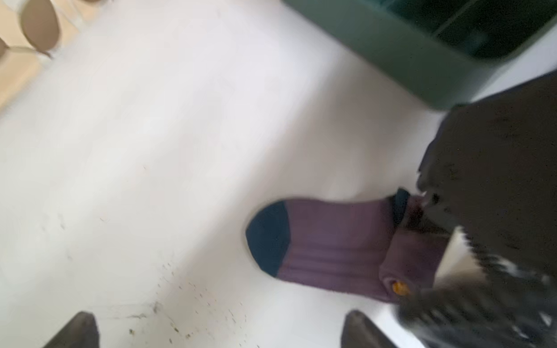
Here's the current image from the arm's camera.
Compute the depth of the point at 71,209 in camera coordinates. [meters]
Roughly 0.350 meters
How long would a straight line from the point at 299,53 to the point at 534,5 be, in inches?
Roughly 8.9 inches
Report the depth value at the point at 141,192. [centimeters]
Roughly 35.2 centimeters
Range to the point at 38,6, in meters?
Roughly 0.427 meters
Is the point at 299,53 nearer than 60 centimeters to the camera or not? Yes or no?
Yes
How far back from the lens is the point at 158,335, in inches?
Roughly 11.5 inches
